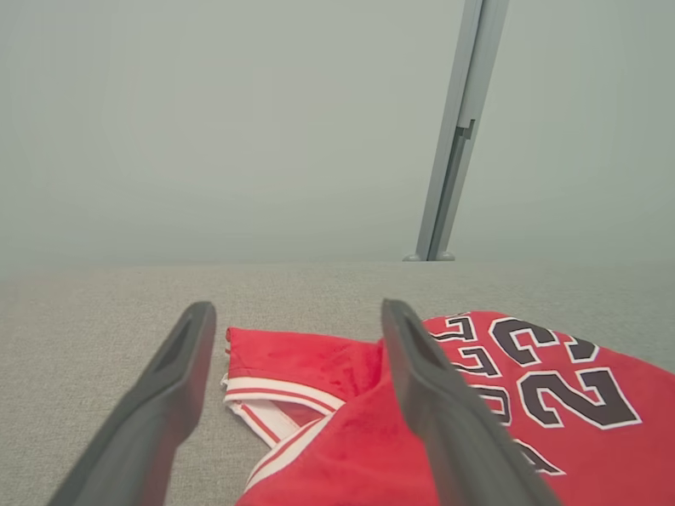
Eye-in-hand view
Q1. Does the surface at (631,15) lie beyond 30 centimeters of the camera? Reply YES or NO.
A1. YES

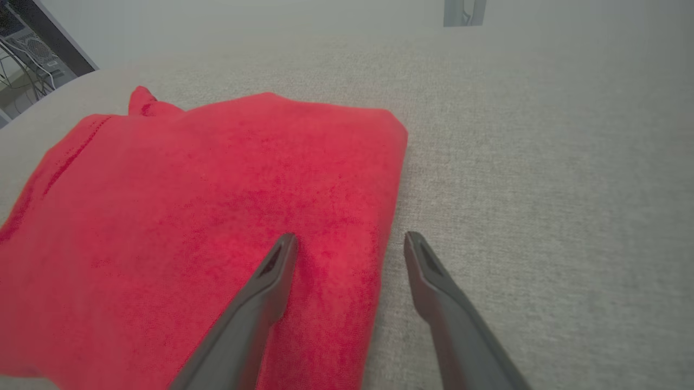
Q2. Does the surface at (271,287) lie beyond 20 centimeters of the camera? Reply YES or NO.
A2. NO

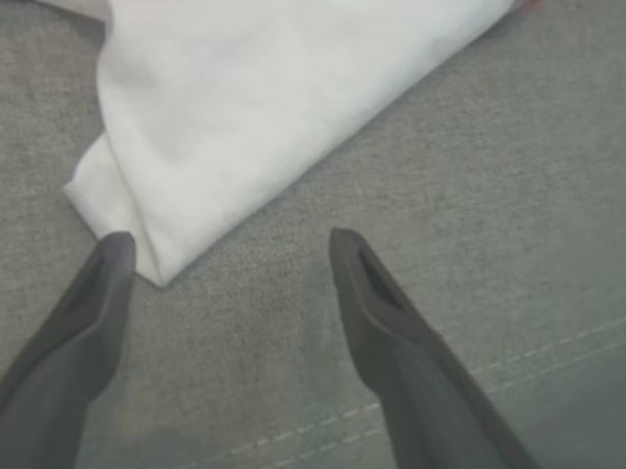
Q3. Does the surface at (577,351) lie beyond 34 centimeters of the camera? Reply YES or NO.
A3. NO

